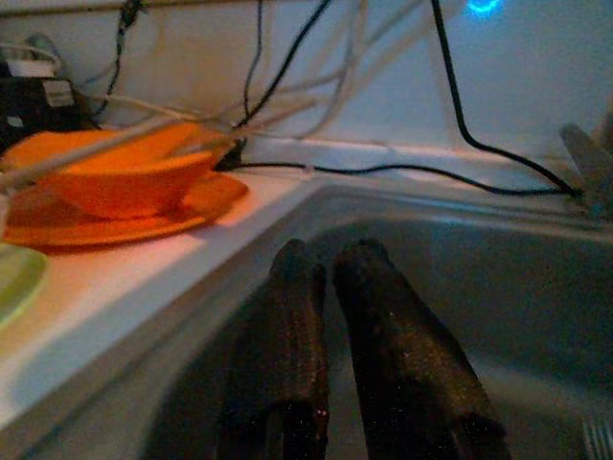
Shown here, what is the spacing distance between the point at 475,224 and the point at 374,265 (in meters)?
0.296

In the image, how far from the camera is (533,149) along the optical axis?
0.388 m

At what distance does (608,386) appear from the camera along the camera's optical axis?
334 millimetres

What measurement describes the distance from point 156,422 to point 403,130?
375 mm

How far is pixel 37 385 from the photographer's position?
165 millimetres

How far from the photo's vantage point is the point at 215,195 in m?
0.361

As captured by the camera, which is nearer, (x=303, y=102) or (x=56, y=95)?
(x=303, y=102)

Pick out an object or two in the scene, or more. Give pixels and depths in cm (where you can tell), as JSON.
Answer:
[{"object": "orange bowl", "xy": [110, 176]}, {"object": "orange plate", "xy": [124, 221], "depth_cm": 32.0}]

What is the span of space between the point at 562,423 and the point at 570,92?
299 millimetres

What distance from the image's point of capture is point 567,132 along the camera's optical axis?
1.004ft

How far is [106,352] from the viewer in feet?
0.601

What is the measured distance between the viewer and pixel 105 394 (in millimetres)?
160

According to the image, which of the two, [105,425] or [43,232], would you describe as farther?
[43,232]

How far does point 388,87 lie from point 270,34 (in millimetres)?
149

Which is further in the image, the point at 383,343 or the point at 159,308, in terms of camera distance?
the point at 159,308

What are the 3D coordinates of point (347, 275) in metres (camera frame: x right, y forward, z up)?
(0.009, 0.088, -0.011)

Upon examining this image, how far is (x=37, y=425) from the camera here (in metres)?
0.145

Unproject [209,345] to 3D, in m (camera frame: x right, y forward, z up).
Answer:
(-0.051, 0.202, -0.062)
